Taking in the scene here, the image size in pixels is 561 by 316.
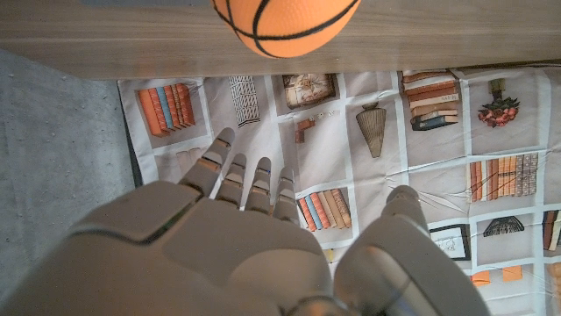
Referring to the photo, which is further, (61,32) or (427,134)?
(427,134)

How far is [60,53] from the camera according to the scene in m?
0.344

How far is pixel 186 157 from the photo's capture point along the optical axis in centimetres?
53.2

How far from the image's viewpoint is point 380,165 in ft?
1.726

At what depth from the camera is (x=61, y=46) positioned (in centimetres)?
32.5

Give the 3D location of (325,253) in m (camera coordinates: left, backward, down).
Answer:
(-0.118, -0.551, 0.231)

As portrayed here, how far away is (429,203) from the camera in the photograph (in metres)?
0.534

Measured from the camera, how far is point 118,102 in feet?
1.862

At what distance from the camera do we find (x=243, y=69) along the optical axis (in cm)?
45.9

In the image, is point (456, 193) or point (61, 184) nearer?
point (61, 184)

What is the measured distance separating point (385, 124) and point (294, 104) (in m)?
0.245

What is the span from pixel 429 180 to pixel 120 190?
85.5 cm

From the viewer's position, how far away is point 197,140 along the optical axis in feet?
1.734

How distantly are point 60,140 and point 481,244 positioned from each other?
41.68 inches

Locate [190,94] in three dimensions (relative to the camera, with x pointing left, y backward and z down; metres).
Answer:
(0.250, -0.520, -0.174)

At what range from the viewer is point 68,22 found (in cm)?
26.9

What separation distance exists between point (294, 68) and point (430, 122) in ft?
1.254

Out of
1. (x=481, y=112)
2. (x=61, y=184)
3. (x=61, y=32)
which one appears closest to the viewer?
(x=61, y=32)

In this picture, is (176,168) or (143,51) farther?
(176,168)

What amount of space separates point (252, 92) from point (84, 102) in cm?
39.9

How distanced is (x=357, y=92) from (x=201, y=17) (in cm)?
39.3

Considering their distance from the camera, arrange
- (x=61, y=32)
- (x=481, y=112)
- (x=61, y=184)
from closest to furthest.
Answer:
1. (x=61, y=32)
2. (x=61, y=184)
3. (x=481, y=112)

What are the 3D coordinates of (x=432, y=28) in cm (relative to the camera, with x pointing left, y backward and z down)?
(-25.5, -33.4, -21.6)
